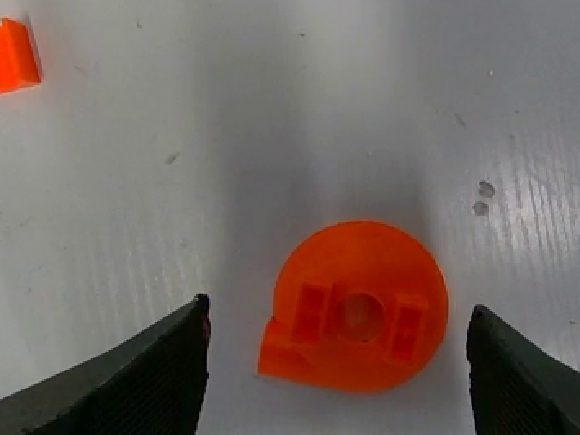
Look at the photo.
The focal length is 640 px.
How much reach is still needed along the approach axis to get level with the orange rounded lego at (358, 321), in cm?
0.8

